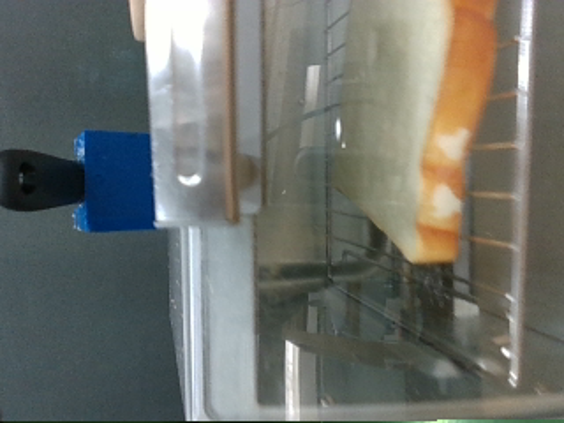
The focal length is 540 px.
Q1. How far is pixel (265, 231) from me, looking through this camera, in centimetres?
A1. 40.2

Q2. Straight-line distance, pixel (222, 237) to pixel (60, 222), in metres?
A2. 0.412

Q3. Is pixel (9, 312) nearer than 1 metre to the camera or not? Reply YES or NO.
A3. YES

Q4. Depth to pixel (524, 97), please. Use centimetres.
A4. 18.5

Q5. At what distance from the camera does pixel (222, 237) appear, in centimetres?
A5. 18.4

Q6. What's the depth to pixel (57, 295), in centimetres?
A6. 56.0

